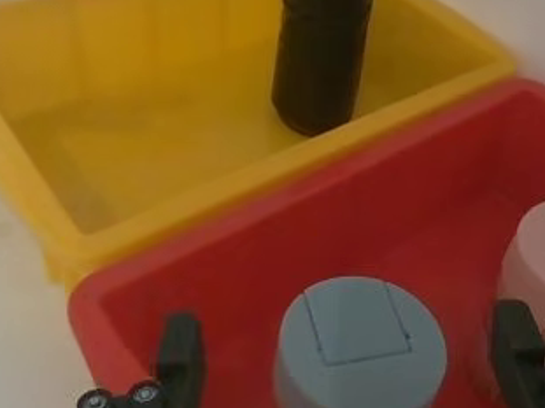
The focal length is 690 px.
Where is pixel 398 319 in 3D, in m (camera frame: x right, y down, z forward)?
(0.038, 0.034, 0.206)

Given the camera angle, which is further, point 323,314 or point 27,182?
point 27,182

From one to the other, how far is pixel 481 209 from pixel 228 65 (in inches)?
7.36

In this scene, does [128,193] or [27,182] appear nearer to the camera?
[27,182]

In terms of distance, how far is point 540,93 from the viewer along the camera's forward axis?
1.049ft

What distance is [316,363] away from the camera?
19.5cm

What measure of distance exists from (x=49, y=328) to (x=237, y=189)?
4.25 inches

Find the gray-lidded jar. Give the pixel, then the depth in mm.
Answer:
[354,361], 196 mm

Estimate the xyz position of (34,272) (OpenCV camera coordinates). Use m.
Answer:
(-0.108, 0.031, 0.321)

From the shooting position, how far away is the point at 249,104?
41.3 centimetres

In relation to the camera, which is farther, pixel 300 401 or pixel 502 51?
pixel 502 51

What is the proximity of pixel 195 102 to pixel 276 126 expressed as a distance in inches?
2.05

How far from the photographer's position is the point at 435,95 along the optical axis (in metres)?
0.316

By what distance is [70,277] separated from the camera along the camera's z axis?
0.811 feet

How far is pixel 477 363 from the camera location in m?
0.282

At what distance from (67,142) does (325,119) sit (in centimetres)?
14.1

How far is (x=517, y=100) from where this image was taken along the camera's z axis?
32.2cm

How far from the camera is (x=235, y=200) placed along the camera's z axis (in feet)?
0.853
